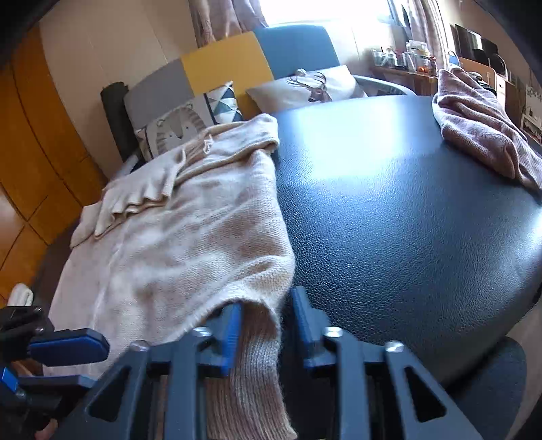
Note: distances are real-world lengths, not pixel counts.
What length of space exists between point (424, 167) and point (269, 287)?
248 millimetres

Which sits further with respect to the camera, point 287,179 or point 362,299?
point 287,179

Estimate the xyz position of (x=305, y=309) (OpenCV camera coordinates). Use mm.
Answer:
(18, 35, 94)

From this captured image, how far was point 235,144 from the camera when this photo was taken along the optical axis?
313 mm

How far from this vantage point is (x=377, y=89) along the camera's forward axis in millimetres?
622

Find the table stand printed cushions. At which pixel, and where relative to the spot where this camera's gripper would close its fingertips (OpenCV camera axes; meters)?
[304, 88], offset (0.153, -0.638, 0.549)

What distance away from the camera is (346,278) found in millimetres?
151

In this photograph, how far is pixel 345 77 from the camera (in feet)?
2.224

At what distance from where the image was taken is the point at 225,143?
1.061 feet

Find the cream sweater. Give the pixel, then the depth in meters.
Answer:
[176, 230], 0.222 meters

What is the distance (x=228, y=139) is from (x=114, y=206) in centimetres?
23.3

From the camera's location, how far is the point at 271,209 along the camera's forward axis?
0.190 metres

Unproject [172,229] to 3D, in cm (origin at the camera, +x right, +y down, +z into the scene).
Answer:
(-10.9, -0.9, 22.6)

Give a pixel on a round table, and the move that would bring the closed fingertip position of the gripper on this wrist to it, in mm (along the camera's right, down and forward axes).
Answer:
(406, 210), offset (137, -63, 43)

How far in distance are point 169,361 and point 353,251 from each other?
5.99 inches

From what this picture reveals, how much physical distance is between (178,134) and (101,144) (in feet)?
2.621

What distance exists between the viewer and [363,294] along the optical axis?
138mm

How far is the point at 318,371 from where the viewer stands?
0.064 m

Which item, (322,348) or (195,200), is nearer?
(322,348)

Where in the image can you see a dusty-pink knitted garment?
(474,125)

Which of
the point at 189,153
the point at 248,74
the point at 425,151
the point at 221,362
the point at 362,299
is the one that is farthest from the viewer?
the point at 248,74
